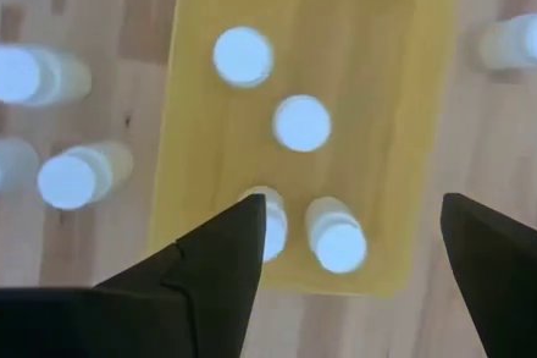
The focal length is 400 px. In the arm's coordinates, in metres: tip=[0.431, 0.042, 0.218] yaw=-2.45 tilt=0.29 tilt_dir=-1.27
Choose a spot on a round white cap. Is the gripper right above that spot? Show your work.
Round white cap: at (300, 121)
Going straight down, the gripper lands at: (308, 148)
Offset right in the image ≈ -0.005 m
Offset up in the image ≈ 0.018 m
Image right, in the arm's axes = (cos(yaw), sin(yaw)) = (cos(-2.45), sin(-2.45)) = (-0.770, -0.638)
Image up, in the arm's axes = (-sin(yaw), cos(yaw)) = (0.638, -0.770)
Move = offset right × image right + offset up × image up = -0.005 × (-0.770, -0.638) + 0.018 × (0.638, -0.770) = (0.015, -0.011) m
Goal = tip + move = (0.431, 0.042) + (0.015, -0.011) = (0.446, 0.031) m
Length of the move = √(0.015² + (-0.011)²) = 0.019 m
Lined up (within 0.02 m)? 0.019 < 0.02, so yes
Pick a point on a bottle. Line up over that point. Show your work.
Bottle: at (32, 76)
Going straight down, the gripper lands at: (308, 148)
Offset right in the image ≈ -0.169 m
Offset up in the image ≈ 0.047 m
Image right, in the arm's axes = (cos(yaw), sin(yaw)) = (cos(-2.45), sin(-2.45)) = (-0.770, -0.638)
Image up, in the arm's axes = (-sin(yaw), cos(yaw)) = (0.638, -0.770)
Move = offset right × image right + offset up × image up = -0.169 × (-0.770, -0.638) + 0.047 × (0.638, -0.770) = (0.160, 0.072) m
Goal = tip + move = (0.431, 0.042) + (0.160, 0.072) = (0.591, 0.114) m
Length of the move = √(0.160² + 0.072²) = 0.175 m
Already lined up (within 0.02 m)? 0.175 ≥ 0.02, so no
